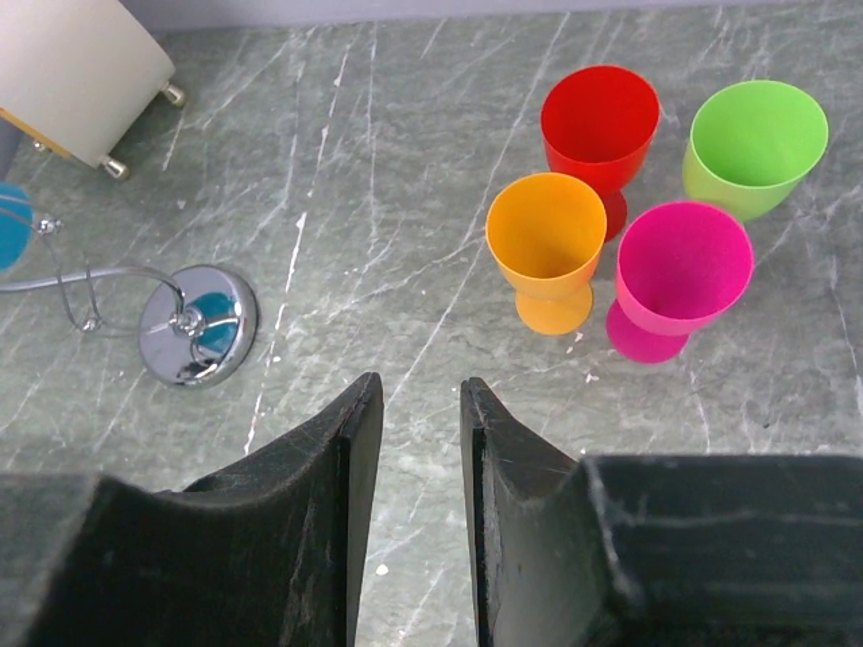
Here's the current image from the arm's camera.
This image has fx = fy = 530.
(1) After the magenta cup seen at x=684, y=255 and the orange cup seen at x=546, y=223 trade places, the magenta cup seen at x=684, y=255 ends up on which side of where it started in the image, left or right?
Solution: Left
(2) If the gripper moved left, as seen from its wrist camera, would that carry it toward the orange cup seen at x=546, y=223?
Solution: No
(3) To centre the magenta cup seen at x=684, y=255 in a zoomed-in view, which direction should the view window pan, right or left?
Solution: Right
(4) Which side of the image is free of the red cup seen at x=600, y=113, right or left?
Solution: Left
(5) Using clock directions with 12 straight ahead, is the red cup seen at x=600, y=113 nearer 3 o'clock or 9 o'clock for someone in front of the camera facing it?
Solution: 9 o'clock
